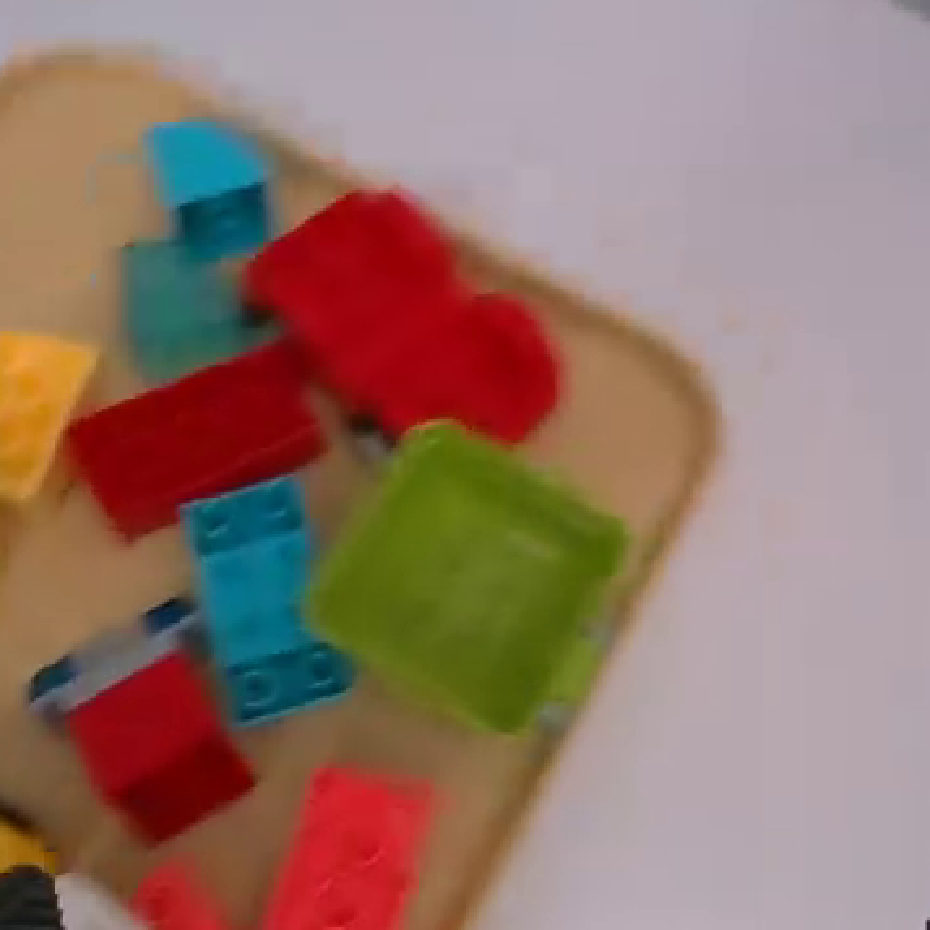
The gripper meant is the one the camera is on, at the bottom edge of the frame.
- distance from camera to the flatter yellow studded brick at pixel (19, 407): 11.5 in
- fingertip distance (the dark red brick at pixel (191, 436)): 8.7 in
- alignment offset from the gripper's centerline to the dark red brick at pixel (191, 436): left: 3.4 in, down: 1.0 in
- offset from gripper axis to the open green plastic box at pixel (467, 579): left: 0.3 in, down: 2.2 in
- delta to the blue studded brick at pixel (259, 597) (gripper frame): left: 2.5 in, down: 2.4 in, forward: 6.8 in
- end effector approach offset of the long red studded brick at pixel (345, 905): 4.8 in
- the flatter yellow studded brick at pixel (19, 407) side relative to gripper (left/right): left
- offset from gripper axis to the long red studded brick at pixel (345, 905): left: 1.5 in, down: 4.8 in
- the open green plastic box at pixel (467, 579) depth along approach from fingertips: 6.9 in
